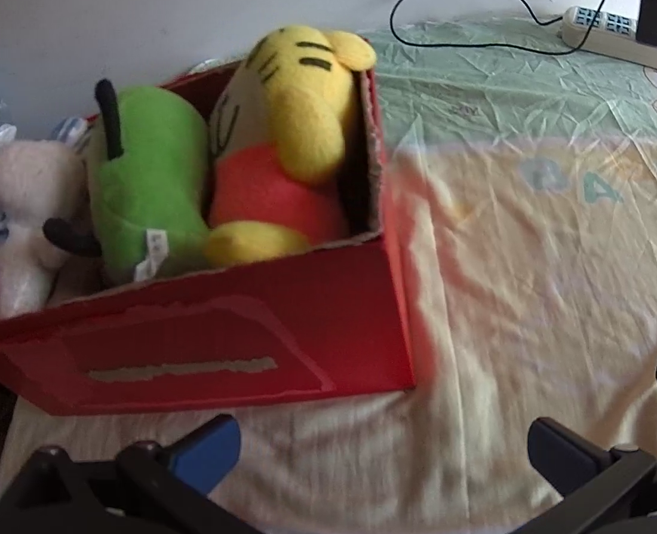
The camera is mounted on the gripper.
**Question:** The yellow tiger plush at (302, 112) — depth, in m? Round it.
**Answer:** Depth: 0.19 meters.

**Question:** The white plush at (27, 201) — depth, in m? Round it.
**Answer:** Depth: 0.21 meters.

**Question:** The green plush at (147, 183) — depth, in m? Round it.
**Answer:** Depth: 0.19 meters.

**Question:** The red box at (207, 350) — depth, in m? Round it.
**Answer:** Depth: 0.21 meters.

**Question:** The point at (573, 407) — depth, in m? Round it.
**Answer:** Depth: 0.21 meters.

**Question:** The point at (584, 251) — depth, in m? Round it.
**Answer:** Depth: 0.27 meters.

